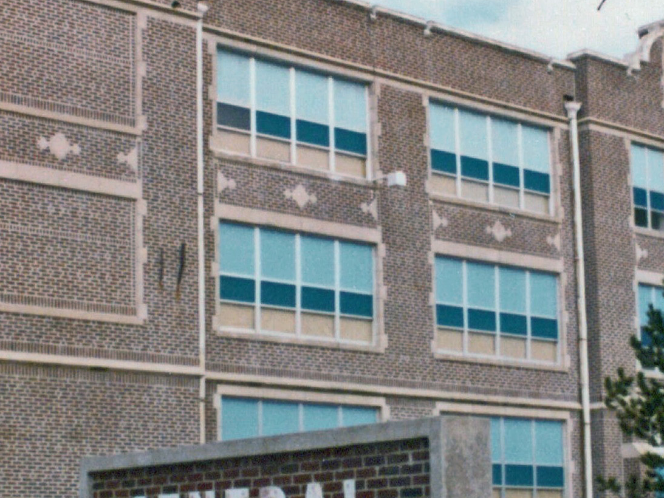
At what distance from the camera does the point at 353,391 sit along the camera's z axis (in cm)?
3191

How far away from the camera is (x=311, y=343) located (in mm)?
31317

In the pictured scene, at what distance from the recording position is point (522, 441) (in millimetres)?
35430

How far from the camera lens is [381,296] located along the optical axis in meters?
33.0

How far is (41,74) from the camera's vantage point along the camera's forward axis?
27764 mm

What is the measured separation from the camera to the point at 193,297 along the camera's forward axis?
29208mm

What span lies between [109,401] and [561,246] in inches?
543

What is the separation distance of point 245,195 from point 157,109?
2.70 metres

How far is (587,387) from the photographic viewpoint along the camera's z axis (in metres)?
36.8

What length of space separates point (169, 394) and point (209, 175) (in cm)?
458

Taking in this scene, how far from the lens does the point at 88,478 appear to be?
12.8 meters

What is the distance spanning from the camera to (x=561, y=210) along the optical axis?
37.2m

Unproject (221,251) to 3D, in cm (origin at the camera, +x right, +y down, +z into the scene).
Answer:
(-223, 6, 3034)

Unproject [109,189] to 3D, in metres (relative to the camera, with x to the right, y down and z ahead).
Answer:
(-4.18, -1.11, 28.21)

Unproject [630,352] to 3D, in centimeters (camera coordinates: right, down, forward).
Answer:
(745, 260, 3780)

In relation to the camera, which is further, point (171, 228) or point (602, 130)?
point (602, 130)

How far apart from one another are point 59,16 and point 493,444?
574 inches

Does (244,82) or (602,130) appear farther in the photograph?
(602,130)

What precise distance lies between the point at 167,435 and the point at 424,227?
8.76m

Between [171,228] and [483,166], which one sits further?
[483,166]

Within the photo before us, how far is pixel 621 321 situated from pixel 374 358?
318 inches
